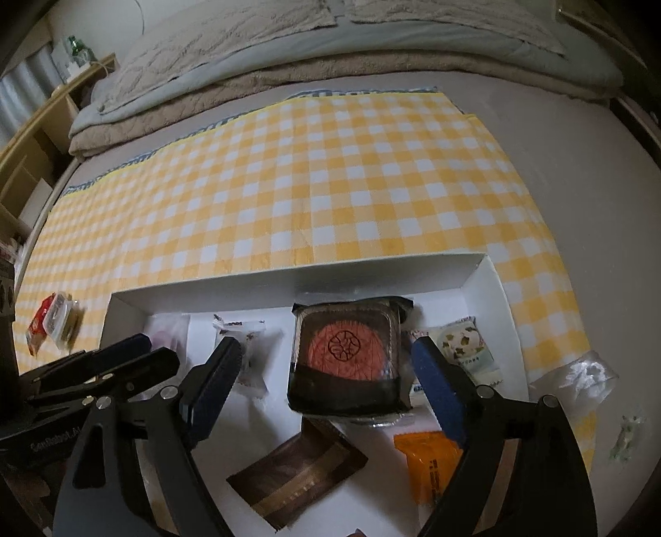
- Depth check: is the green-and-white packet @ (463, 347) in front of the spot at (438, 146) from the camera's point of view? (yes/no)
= yes
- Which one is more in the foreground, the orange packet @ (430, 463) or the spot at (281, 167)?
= orange packet @ (430, 463)
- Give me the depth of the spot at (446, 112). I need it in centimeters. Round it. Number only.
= 28
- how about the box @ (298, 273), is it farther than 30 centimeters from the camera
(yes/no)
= no
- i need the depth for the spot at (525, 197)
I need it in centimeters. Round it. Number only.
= 20
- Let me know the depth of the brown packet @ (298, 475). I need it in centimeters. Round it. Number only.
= 12
